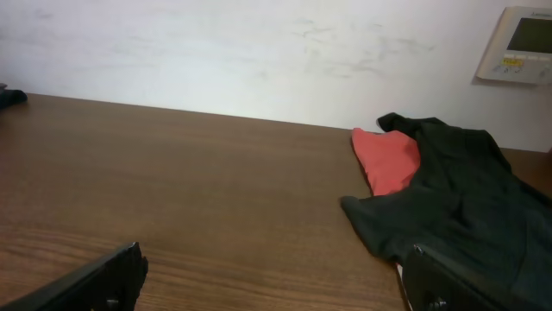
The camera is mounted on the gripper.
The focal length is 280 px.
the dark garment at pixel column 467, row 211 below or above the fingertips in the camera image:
Above.
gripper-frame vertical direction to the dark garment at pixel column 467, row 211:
Down.
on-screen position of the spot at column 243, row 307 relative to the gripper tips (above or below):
Below.
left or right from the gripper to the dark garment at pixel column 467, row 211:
Right.
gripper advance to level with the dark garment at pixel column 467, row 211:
19.1 cm.
